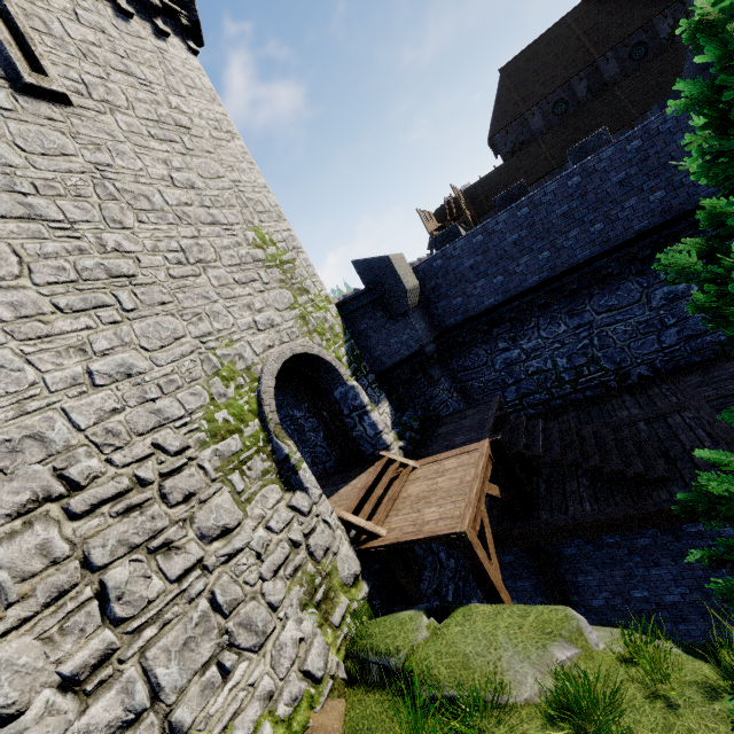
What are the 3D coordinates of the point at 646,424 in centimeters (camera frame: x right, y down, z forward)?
(741, 154, 974)

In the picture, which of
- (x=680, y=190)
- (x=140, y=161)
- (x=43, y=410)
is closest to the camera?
(x=43, y=410)

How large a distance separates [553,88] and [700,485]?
131ft

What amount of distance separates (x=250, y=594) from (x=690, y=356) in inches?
532

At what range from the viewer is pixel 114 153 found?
6949 mm

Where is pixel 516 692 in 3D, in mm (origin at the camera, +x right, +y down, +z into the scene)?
(1719, 3734, 4215)

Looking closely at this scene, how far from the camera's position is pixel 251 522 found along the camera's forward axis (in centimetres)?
611

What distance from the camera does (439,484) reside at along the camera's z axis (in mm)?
8141

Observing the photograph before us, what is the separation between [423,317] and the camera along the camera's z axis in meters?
13.2

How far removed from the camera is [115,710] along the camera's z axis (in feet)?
11.8

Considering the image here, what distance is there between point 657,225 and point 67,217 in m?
13.6

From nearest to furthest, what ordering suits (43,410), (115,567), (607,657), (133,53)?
(115,567)
(43,410)
(607,657)
(133,53)

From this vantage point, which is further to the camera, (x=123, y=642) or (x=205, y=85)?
(x=205, y=85)

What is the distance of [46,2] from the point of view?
707 cm

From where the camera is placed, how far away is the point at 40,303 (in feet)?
16.5

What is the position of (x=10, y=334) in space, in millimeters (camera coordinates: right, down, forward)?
(-4491, -412, 4629)

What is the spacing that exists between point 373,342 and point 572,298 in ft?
21.7

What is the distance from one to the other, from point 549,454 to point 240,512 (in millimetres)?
6808

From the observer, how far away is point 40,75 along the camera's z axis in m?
6.21

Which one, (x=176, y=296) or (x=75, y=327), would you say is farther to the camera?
(x=176, y=296)

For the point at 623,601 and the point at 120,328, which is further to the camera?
the point at 623,601

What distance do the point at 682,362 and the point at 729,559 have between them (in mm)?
10580

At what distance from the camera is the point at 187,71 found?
9.85m
